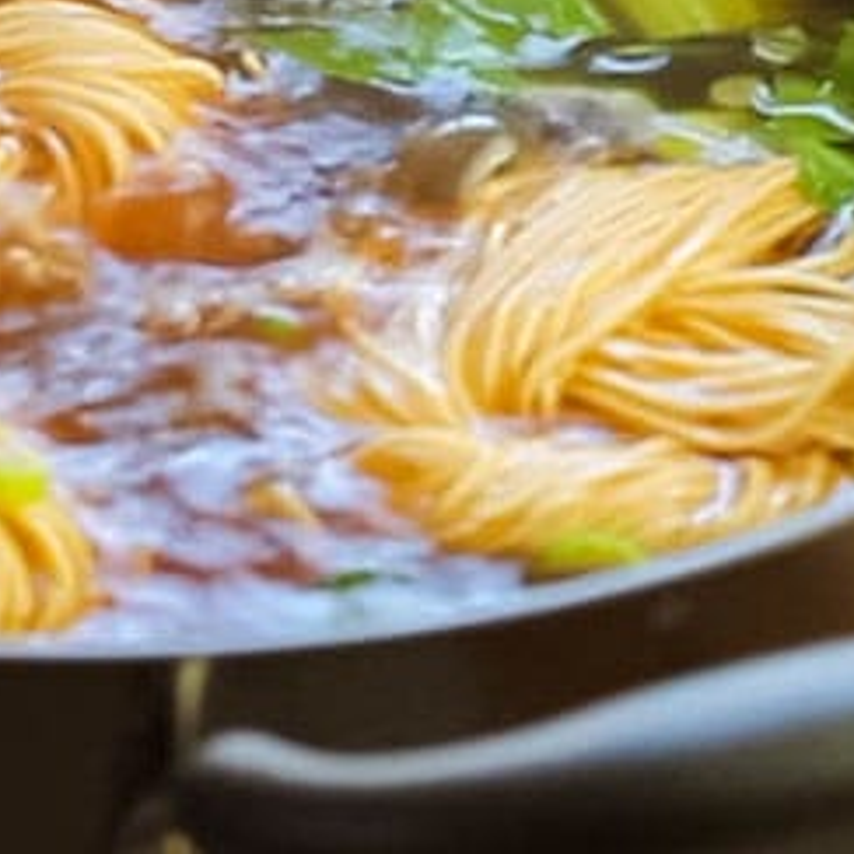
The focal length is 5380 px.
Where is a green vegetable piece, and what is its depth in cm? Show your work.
Location: (456, 29)
Edge pixels: (267, 47), (600, 8)
Apparent size = sqrt((600 - 267)^2 + (47 - 8)^2) = 335 px
Actual size: about 4.0 cm
Distance from the camera = focal length * actual size / apparent size = 5380 * 4.0 / 335 = 64.2 cm
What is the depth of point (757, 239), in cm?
60.4
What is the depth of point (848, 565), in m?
0.477
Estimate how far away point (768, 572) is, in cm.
47.2
